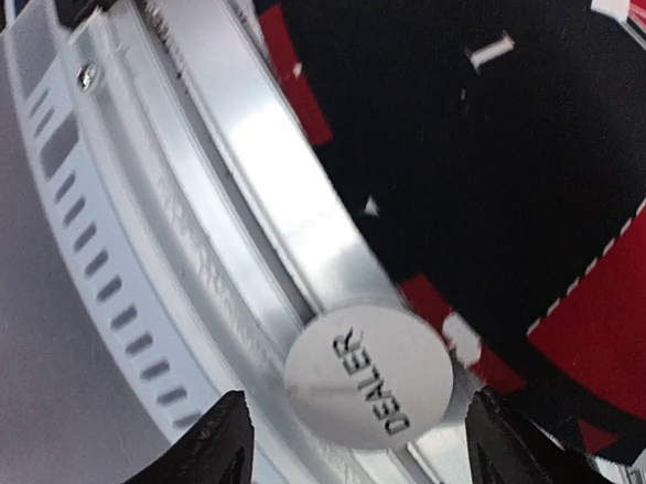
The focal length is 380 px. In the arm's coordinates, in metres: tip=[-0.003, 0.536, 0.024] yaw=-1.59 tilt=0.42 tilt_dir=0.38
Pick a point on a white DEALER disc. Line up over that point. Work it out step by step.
White DEALER disc: at (368, 370)
Spot straight below the gripper: (364, 395)
Gap right in the image ≈ 0.001 m
Gap up in the image ≈ 0.009 m
Image right, in the arm's axes = (cos(yaw), sin(yaw)) = (cos(-1.59), sin(-1.59)) = (-0.019, -1.000)
Image up, in the arm's axes = (-sin(yaw), cos(yaw)) = (1.000, -0.019)
Move = gap right × image right + gap up × image up = 0.001 × (-0.019, -1.000) + 0.009 × (1.000, -0.019) = (0.009, -0.001) m
Target = tip + move = (-0.003, 0.536) + (0.009, -0.001) = (0.006, 0.535) m
Length of the move = √(0.009² + (-0.001)²) = 0.009 m
Already lined up (within 0.02 m)? 0.009 < 0.02, so yes
